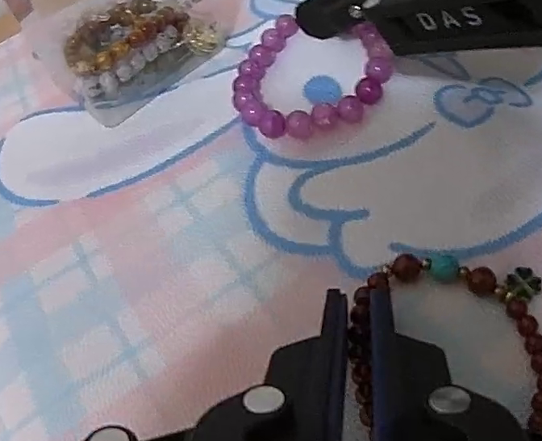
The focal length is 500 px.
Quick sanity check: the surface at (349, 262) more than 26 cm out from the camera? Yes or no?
no
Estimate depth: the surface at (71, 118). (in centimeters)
21.4 cm
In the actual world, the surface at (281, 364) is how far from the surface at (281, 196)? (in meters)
0.074 m
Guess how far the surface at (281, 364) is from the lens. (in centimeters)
10.0 cm
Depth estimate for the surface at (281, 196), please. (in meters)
0.163 m
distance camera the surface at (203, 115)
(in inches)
7.7 in
